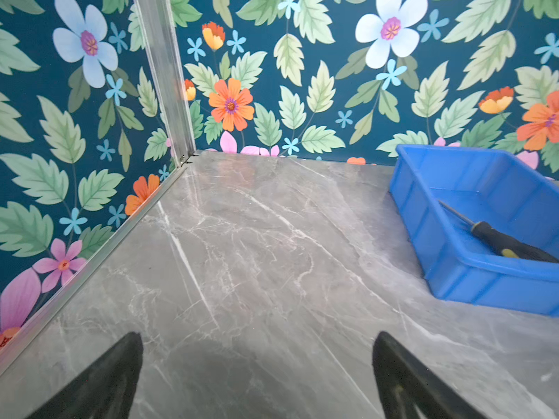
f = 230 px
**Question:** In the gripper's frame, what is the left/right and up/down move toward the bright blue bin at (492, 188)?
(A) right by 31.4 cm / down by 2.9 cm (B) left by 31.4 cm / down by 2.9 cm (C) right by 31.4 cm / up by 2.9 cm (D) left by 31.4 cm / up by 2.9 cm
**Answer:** A

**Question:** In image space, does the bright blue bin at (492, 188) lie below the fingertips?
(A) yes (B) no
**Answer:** B

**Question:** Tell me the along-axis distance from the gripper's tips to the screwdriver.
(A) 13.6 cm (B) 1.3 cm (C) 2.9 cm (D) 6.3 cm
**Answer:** A

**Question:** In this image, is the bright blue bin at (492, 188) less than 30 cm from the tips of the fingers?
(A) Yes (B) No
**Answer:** B

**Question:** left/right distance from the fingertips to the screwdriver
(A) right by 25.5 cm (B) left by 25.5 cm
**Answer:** A

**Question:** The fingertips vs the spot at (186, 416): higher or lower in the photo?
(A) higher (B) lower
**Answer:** A

